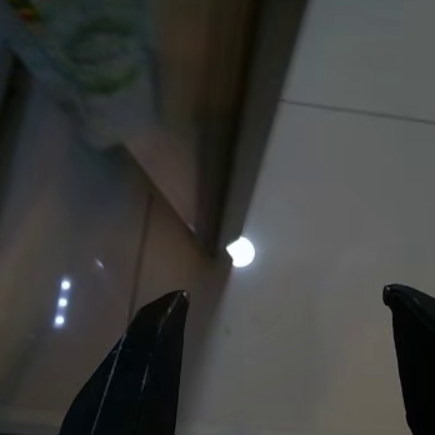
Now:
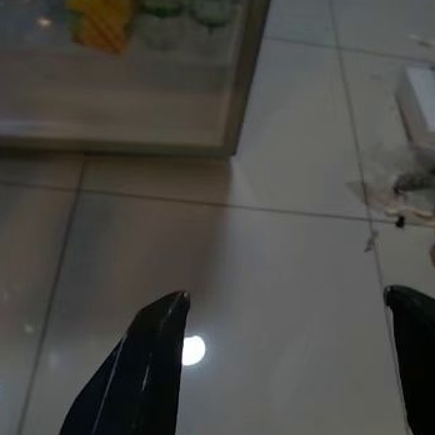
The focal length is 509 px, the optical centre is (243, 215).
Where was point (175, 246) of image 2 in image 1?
[273, 151]
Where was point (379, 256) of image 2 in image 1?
out of view
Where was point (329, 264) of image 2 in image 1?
out of view
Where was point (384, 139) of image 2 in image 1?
out of view
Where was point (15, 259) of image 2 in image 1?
[107, 159]
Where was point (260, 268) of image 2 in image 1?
[364, 178]
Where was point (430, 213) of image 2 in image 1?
out of view
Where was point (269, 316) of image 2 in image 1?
[373, 231]
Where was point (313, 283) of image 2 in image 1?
[420, 197]
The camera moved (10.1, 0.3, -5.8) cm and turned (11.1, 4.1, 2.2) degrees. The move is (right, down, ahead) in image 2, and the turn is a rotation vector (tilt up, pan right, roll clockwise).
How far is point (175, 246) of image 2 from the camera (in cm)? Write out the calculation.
In image 1: (273, 151)
Lens distortion: small
With the camera's turn undone = (273, 151) rotated by (-11.1, -4.1, -2.2) degrees = (236, 250)
Disparity in x = 236 - 175 = 61 px
Pixels from centre = 236 - 243 = -7 px
Depth = (focal length * move right - pixels from centre * move ahead) / disparity = (509 * 10.1 - (-7) * (-5.8)) / 61 = (5140.9 - 40.6) / 61 = 5100.3 / 61 = 83.6 cm
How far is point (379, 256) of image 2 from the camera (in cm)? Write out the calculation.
In image 1: out of view, so can't triangulate
Depth by eye ~ 90.1 cm
